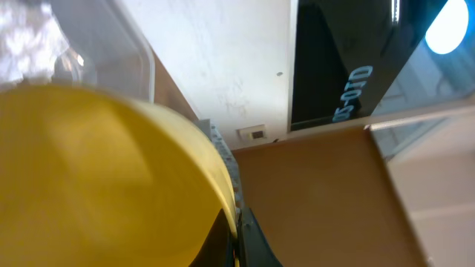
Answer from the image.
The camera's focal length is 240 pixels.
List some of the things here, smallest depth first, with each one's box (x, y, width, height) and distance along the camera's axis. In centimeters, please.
1. clear plastic container: [47, 0, 107, 102], 32.6 cm
2. black display screen: [291, 0, 156, 131], 76.6 cm
3. white power outlet: [238, 125, 29, 17], 117.1 cm

